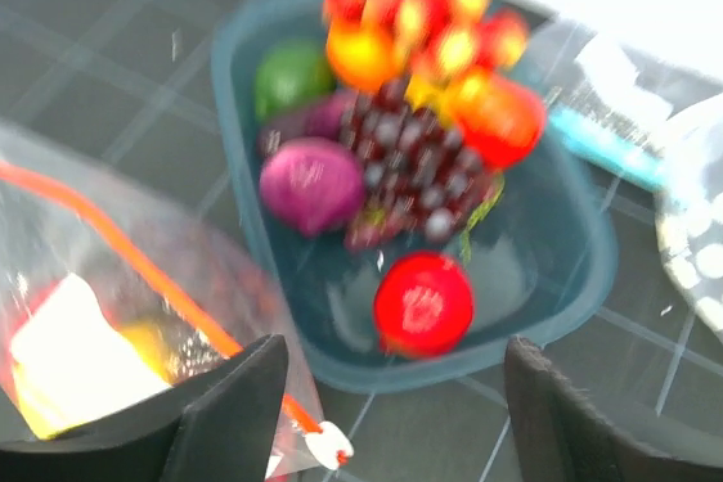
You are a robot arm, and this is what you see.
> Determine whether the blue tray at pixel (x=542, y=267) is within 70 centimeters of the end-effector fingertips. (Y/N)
Y
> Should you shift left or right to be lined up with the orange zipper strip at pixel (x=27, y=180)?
left
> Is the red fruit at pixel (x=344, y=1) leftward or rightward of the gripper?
left
